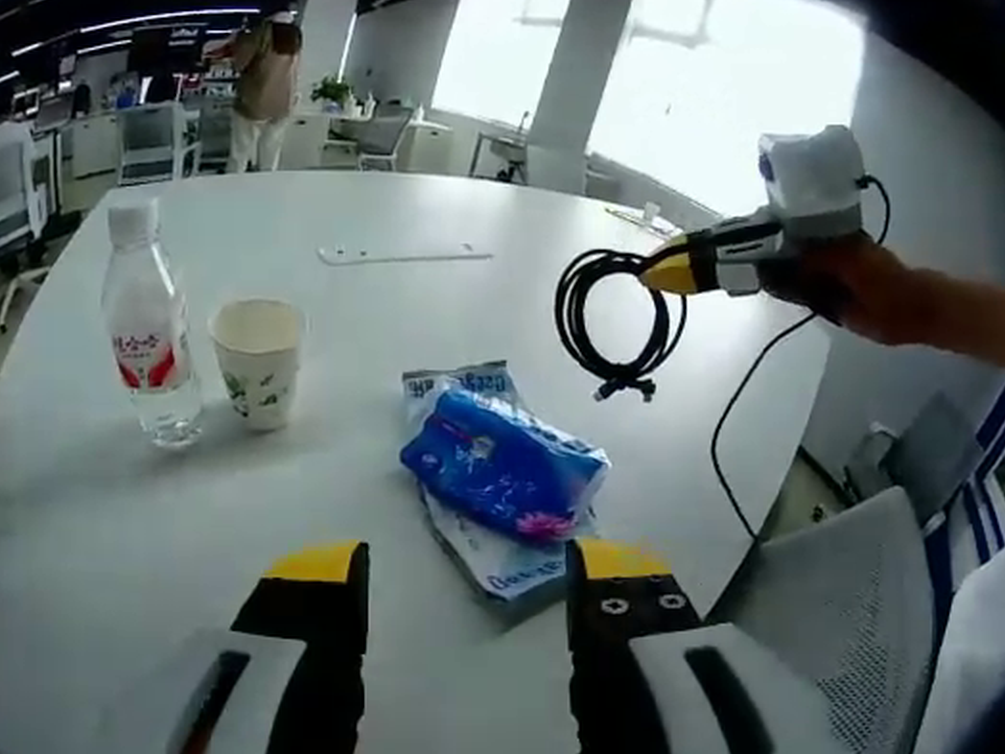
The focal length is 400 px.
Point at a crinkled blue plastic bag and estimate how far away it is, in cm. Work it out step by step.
Location: (509, 471)
Opposite edges: (422, 424), (585, 510)
Span in pixels = sqrt((585 - 422)**2 + (510 - 424)**2) = 184 px
Physical span ~ 13.1 cm
Depth = focal length * physical span / span in pixels = 400 * 13.1 / 184 = 28.5 cm
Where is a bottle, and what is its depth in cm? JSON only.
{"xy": [142, 298], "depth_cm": 17.1}
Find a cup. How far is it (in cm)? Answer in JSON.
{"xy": [257, 332], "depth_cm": 27.8}
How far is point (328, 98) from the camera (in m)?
2.881
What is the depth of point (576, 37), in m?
2.386
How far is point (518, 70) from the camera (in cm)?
313.5
